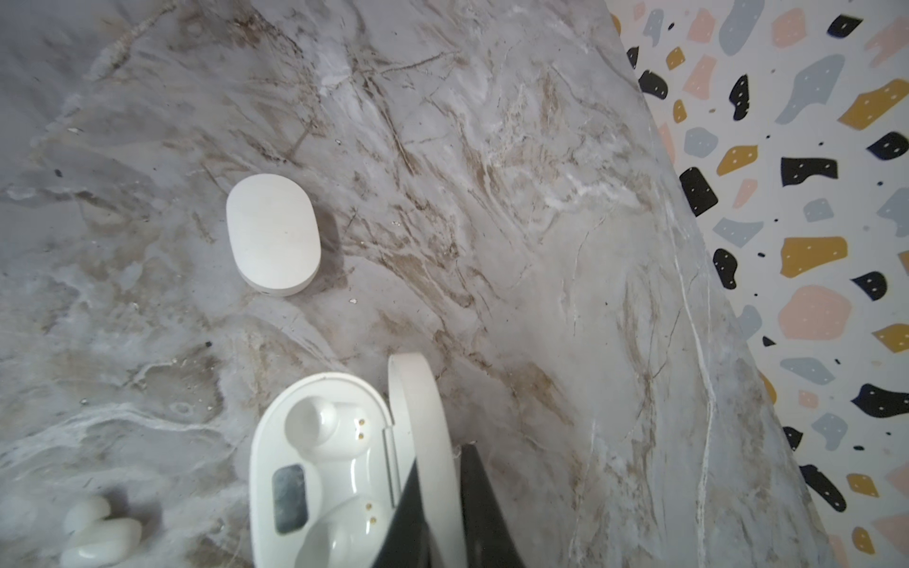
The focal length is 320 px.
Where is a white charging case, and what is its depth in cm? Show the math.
Location: (272, 229)
Opposite edges: (260, 174), (287, 295)
Span in the image = √((287 − 260)² + (295 − 174)²) = 124 px
Physical span ≈ 6.1 cm
Distance from the camera = focal length × physical span ÷ span in the image = 320 × 6.1 ÷ 124 = 15.7 cm
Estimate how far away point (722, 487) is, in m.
0.299
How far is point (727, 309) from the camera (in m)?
0.384
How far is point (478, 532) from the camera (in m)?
0.063
